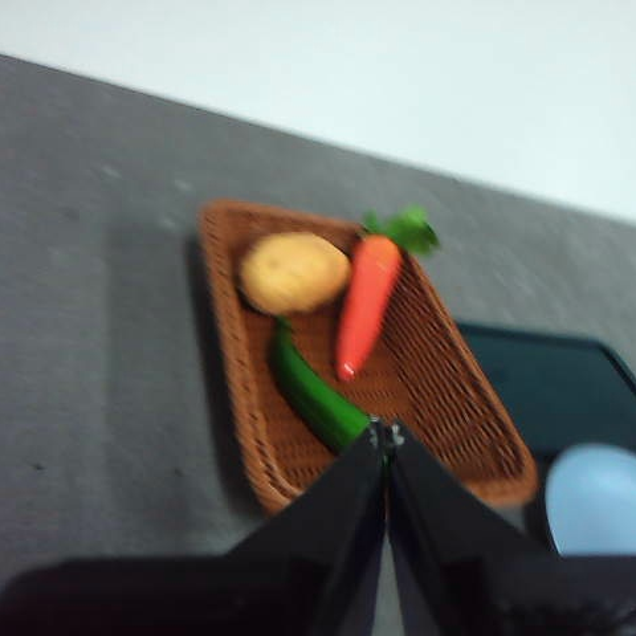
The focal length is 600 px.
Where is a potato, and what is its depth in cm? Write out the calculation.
Location: (293, 270)
Edge pixels: (239, 274), (350, 274)
Size in pixels = 350 − 239 = 111 px
True size ≈ 9.1 cm
Distance = focal length × true size / size in pixels = 600 × 9.1 / 111 = 49.2 cm
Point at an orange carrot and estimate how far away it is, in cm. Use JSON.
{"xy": [365, 302], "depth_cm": 47.7}
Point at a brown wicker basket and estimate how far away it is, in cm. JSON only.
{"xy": [464, 399], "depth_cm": 44.3}
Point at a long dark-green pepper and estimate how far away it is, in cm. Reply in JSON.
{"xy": [313, 392], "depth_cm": 40.3}
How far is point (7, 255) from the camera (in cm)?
42.7
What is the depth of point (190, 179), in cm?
60.1
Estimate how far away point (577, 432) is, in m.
0.55
